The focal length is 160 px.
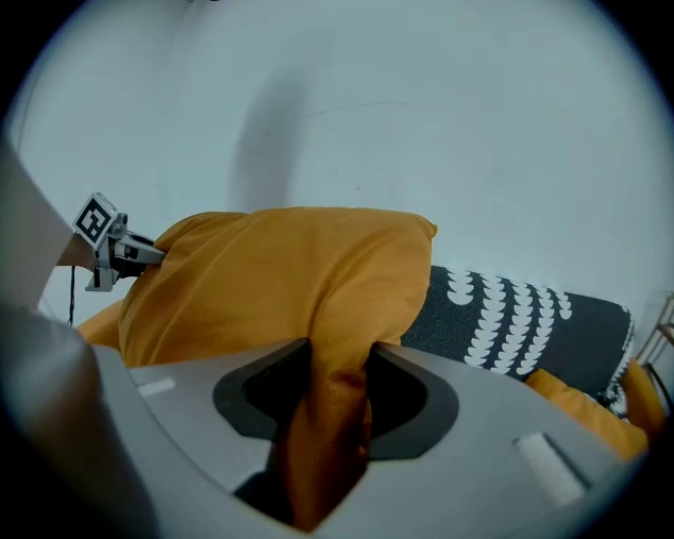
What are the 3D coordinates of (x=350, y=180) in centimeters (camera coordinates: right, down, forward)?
(2.5, -17.2, 28.3)

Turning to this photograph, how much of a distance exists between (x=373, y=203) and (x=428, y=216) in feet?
0.341

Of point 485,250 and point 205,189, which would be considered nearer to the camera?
point 485,250

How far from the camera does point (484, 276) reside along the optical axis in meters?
0.233

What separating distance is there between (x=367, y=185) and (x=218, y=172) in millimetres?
494

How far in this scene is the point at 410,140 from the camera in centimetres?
21.5

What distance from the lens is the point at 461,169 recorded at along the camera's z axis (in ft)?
0.659

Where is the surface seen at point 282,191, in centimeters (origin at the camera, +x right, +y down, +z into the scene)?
(-13.1, -18.4, 34.9)

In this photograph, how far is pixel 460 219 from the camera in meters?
0.233

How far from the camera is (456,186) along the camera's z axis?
216 millimetres

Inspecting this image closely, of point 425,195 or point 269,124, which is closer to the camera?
point 425,195

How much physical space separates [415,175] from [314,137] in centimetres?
21.7

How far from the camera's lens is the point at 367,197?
11.20 inches

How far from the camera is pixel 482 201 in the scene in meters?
0.206

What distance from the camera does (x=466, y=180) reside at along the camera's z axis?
0.672 ft

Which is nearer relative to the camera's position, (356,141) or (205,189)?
(356,141)

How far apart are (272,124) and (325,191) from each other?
8.99 inches

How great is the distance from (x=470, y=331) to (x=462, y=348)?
0.113ft

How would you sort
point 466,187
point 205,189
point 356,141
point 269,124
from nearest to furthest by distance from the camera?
point 466,187 < point 356,141 < point 269,124 < point 205,189

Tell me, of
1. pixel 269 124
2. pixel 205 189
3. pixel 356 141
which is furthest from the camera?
pixel 205 189

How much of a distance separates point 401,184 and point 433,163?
6.7 cm

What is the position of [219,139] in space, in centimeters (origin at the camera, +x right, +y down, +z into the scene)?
(-38.0, -41.4, 35.8)

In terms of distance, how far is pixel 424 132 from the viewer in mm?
200
